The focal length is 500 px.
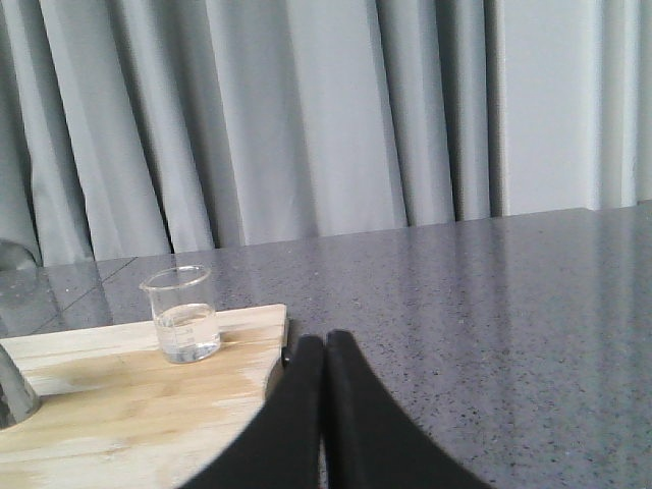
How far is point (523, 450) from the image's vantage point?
26.3cm

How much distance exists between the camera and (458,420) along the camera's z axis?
0.966 ft

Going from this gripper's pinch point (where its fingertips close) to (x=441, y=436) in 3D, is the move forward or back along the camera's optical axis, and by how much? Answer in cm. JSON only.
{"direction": "forward", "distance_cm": 16.5}

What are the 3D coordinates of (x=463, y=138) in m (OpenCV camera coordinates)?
(0.194, -0.139, 0.728)

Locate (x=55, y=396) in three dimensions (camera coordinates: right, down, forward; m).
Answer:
(-0.188, 0.111, 0.344)

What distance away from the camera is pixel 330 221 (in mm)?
772

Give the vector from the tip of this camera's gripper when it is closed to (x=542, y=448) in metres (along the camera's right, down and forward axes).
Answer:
(0.110, 0.081, 0.146)

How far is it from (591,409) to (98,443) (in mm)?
282

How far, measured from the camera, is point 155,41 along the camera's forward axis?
69.0 centimetres

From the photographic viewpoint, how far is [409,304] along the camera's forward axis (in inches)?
18.44

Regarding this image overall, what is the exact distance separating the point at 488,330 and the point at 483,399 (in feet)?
0.318

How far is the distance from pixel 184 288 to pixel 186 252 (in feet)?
1.405

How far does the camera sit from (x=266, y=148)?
731mm

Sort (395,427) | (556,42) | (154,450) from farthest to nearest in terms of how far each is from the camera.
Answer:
(556,42) → (154,450) → (395,427)

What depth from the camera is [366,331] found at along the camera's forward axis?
42.4 cm

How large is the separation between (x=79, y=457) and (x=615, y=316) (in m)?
0.385

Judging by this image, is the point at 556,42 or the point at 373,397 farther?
the point at 556,42

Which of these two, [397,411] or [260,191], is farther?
[260,191]

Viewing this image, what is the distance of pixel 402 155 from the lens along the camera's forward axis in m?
0.736

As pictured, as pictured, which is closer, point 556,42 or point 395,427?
point 395,427

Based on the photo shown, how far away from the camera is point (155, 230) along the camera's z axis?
0.770 metres

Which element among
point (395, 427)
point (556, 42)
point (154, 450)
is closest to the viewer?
point (395, 427)

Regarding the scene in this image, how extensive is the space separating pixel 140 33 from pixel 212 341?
50.6 centimetres

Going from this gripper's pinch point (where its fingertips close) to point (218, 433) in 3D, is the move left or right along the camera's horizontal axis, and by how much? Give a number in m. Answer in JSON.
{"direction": "left", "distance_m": 0.063}

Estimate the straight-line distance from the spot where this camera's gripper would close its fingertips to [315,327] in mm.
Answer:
331

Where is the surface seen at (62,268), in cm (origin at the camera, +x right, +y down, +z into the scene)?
(-40.4, 5.2, 75.9)

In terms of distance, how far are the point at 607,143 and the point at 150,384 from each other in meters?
0.662
